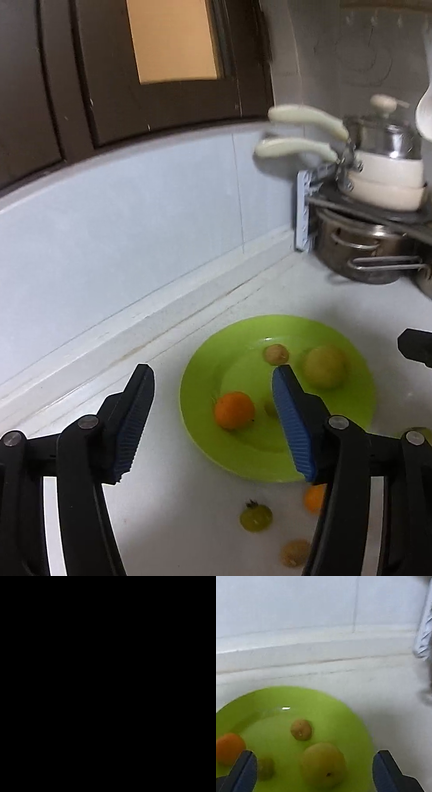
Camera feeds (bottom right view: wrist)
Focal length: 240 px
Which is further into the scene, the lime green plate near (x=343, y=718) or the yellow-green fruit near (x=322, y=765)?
the lime green plate
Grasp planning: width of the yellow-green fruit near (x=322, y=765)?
4.9 centimetres
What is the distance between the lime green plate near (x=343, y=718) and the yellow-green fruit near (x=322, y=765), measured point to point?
9.2 centimetres
